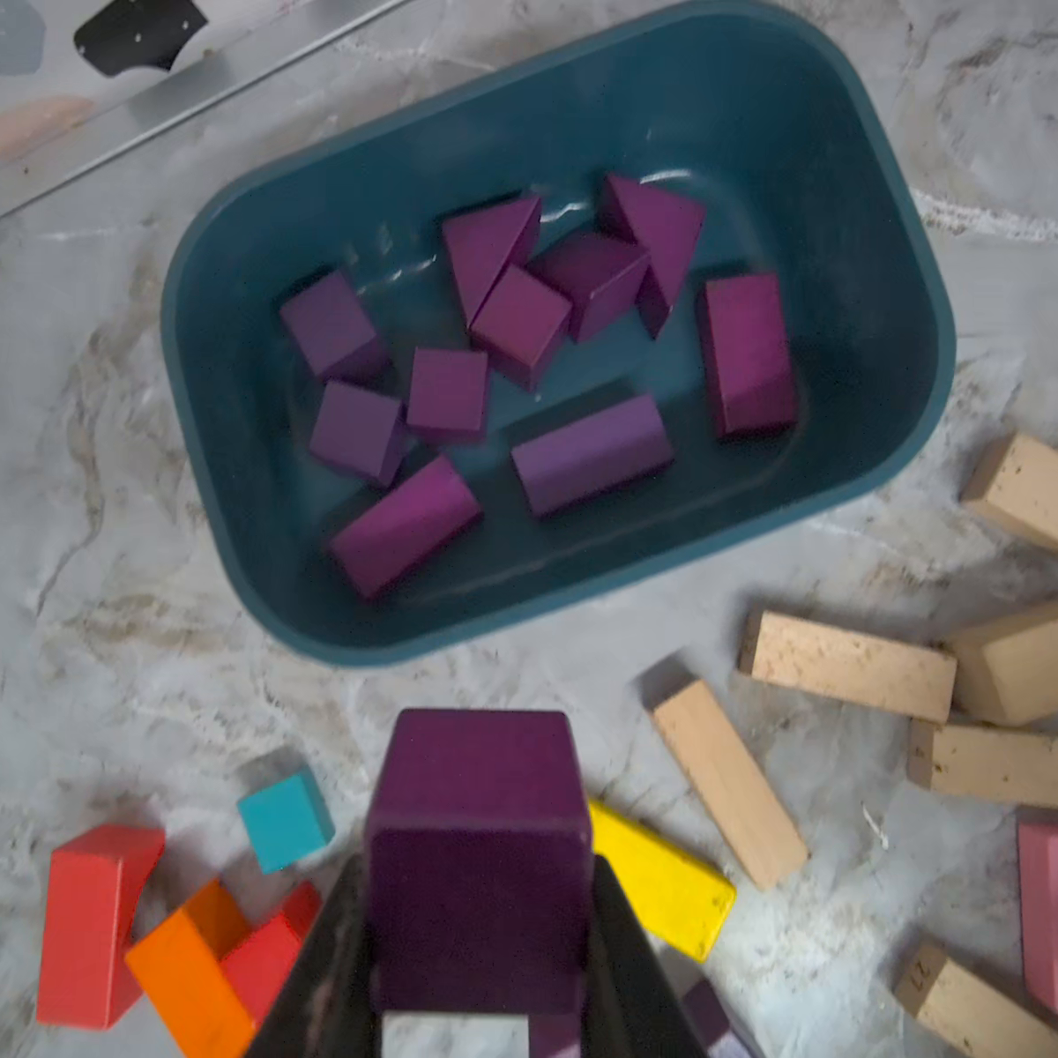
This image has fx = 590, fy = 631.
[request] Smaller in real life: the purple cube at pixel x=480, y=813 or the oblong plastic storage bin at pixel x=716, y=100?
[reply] The purple cube.
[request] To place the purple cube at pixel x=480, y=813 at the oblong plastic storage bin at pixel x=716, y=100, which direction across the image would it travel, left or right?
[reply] Right.
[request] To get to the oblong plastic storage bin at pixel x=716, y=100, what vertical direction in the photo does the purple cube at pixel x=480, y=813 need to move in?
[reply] Up.
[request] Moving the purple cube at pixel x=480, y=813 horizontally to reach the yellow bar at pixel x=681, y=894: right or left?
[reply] Right.
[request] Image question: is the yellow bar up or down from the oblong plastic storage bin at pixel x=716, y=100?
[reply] Down.
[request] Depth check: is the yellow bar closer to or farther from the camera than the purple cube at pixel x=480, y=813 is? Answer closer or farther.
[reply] Farther.
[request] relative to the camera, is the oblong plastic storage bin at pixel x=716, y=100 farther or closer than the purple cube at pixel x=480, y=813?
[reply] Farther.
